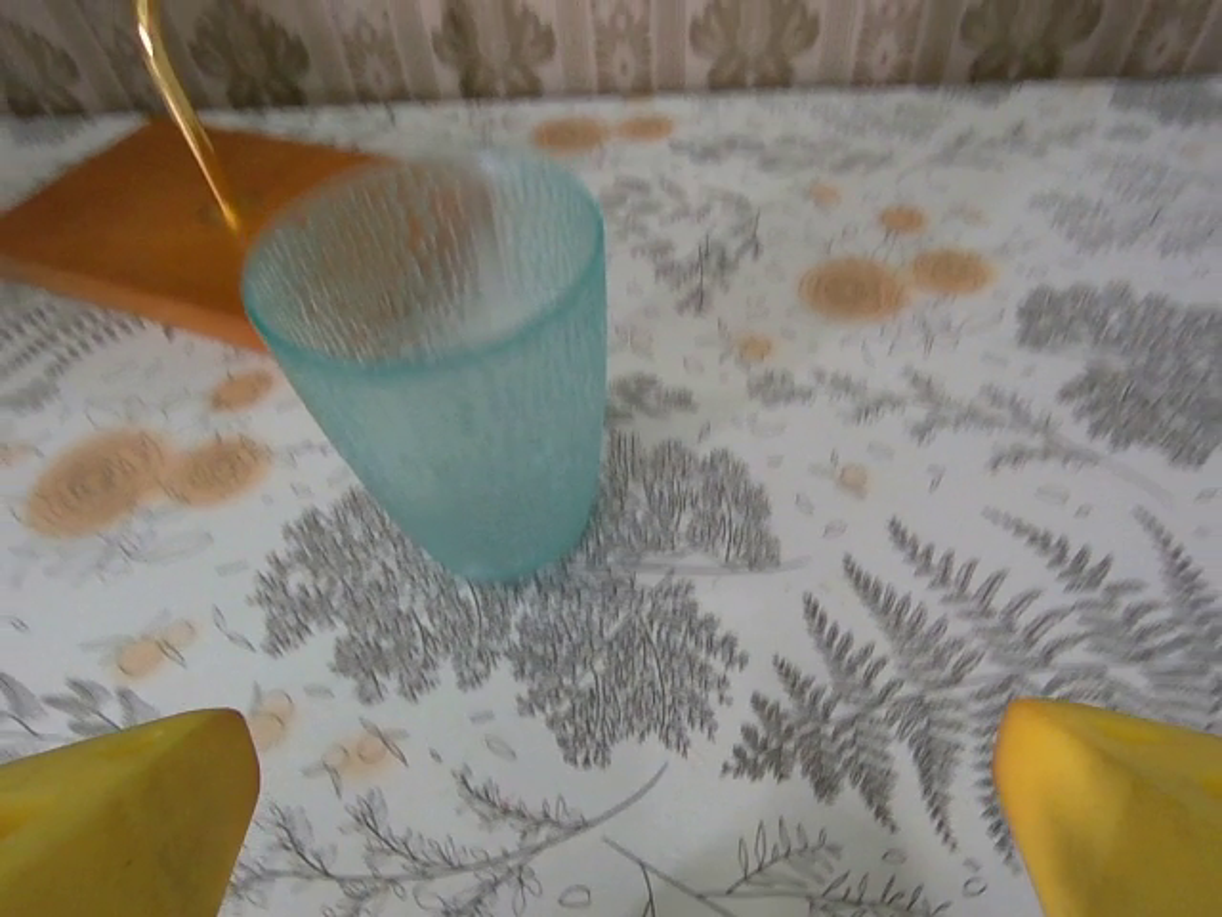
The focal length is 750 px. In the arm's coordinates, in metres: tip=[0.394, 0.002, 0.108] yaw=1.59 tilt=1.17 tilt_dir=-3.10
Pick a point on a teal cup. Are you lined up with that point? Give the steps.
Teal cup: at (449, 363)
Going straight down, the gripper lands at: (651, 903)
Error right in the picture ~ -0.031 m
Error up in the picture ~ 0.068 m
Picture right, in the arm's axes = (cos(yaw), sin(yaw)) = (cos(1.59), sin(1.59)) = (-0.019, 1.000)
Picture up, in the arm's axes = (-sin(yaw), cos(yaw)) = (-1.000, -0.019)
Move = error right * picture right + error up * picture up = -0.031 * (-0.019, 1.000) + 0.068 * (-1.000, -0.019) = (-0.067, -0.032) m
Goal = tip + move = (0.394, 0.002) + (-0.067, -0.032) = (0.327, -0.030) m
Distance to move = sqrt((-0.067)**2 + (-0.032)**2) = 0.074 m
Lined up (within 0.02 m)? 0.074 >= 0.02, so no
